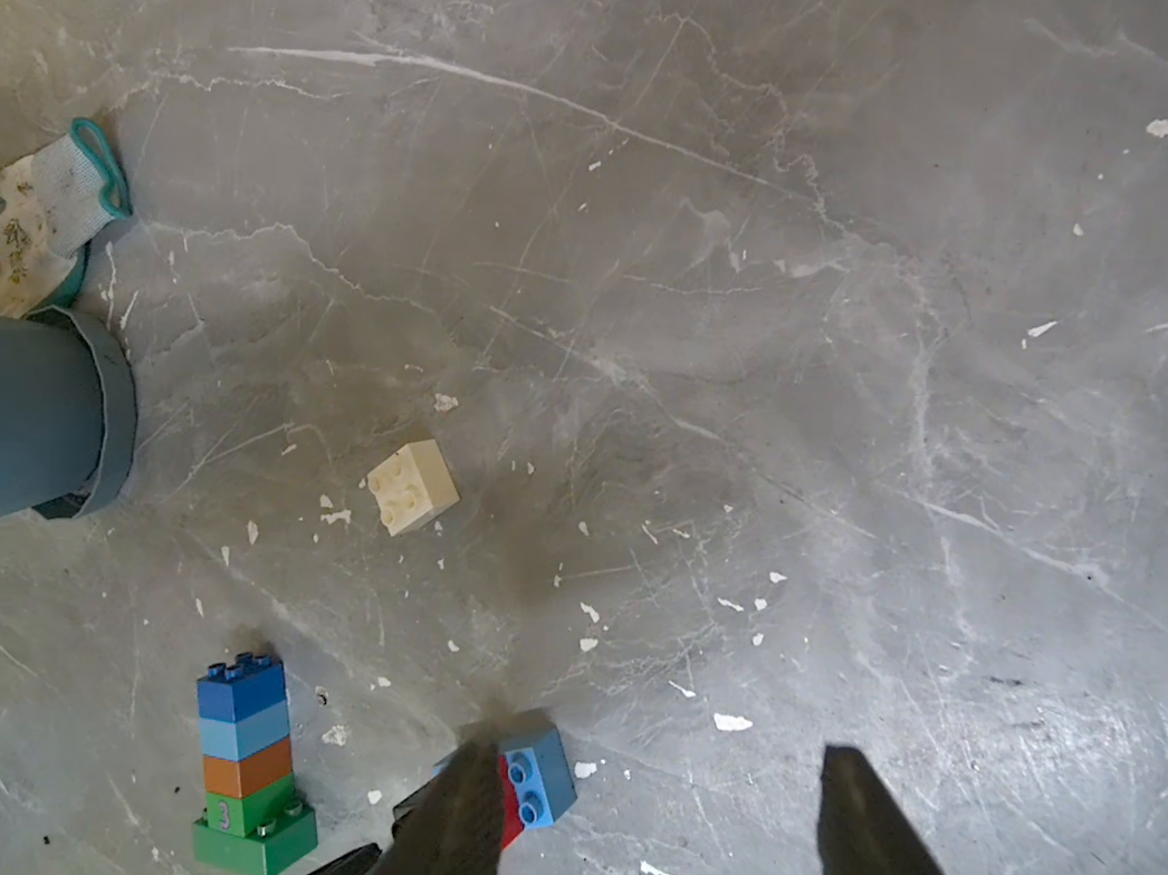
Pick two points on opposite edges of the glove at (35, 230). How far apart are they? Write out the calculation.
Real size ≈ 10.7 cm
Endpoints: (4, 167), (71, 302)
Apparent size = √((71 - 4)² + (302 - 167)²) = 151 px
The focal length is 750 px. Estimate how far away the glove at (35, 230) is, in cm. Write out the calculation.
Distance from the camera = focal length × real size / apparent size = 750 × 10.7 / 151 = 53.1 cm
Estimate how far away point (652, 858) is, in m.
0.329
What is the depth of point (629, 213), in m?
0.331
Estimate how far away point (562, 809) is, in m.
0.338
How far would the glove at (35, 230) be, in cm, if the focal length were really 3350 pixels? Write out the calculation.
Distance from the camera = focal length × real size / apparent size = 3350 × 10.7 / 151 = 237.4 cm
